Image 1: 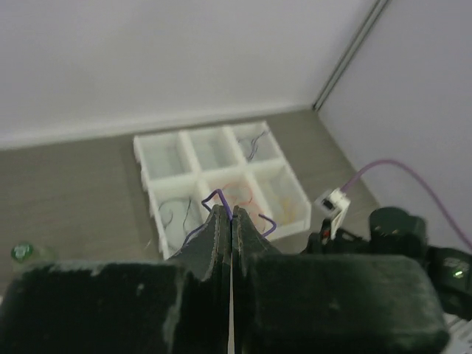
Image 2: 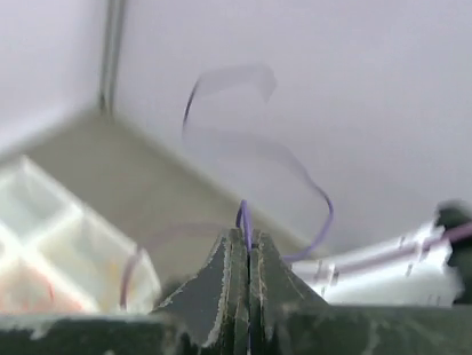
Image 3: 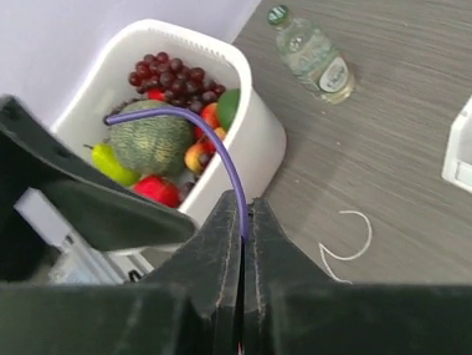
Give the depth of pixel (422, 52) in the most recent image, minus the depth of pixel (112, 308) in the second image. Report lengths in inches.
-4.8 in
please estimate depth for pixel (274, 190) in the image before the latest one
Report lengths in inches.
38.0 in
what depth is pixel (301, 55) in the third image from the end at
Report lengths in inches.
33.2 in
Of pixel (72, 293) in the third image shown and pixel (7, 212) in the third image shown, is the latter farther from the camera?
yes
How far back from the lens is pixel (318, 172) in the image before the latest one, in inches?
34.8 in
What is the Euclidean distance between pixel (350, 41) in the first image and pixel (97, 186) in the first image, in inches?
32.6 in
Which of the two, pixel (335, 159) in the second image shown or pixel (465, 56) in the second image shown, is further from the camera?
pixel (335, 159) in the second image shown
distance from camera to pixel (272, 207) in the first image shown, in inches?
30.2 in
